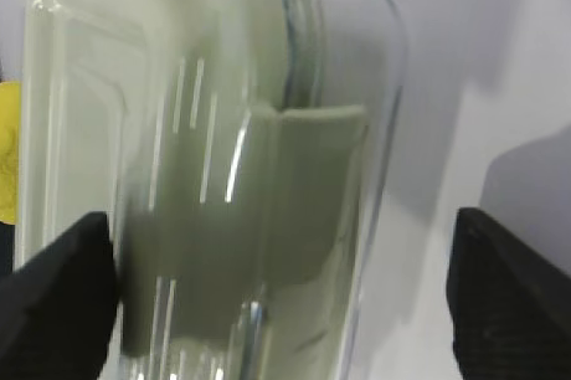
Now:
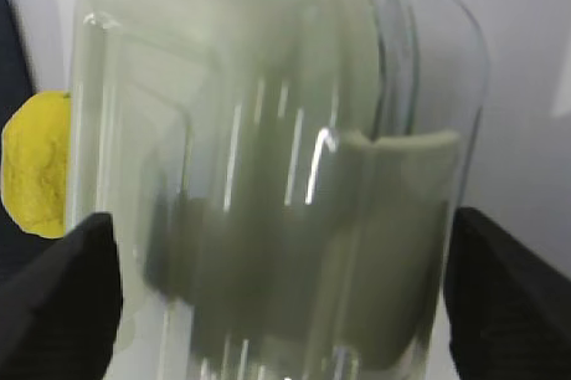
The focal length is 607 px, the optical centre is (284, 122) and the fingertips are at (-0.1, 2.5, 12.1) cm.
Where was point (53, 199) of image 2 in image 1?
[14, 185]
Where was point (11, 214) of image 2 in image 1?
out of view
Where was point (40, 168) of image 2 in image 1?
[1, 155]
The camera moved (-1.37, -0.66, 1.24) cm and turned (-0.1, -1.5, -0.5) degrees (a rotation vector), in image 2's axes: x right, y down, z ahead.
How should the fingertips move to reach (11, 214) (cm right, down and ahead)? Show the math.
Match in image 1: out of view, so can't triangulate
Depth ~ 27.6 cm
Right of the camera = (x - centre x) * depth / focal length = (11 - 284) * 27.6 / 607 = -12.4 cm
Down from the camera = (y - centre y) * depth / focal length = (214 - 122) * 27.6 / 607 = 4.2 cm
Offset = (right, down, depth) - fingertips = (-12.4, 4.2, 27.6) - (-0.1, 2.5, 12.1) = (-12.3, 1.7, 15.5) cm
Would closing now pinch that exact spot? no
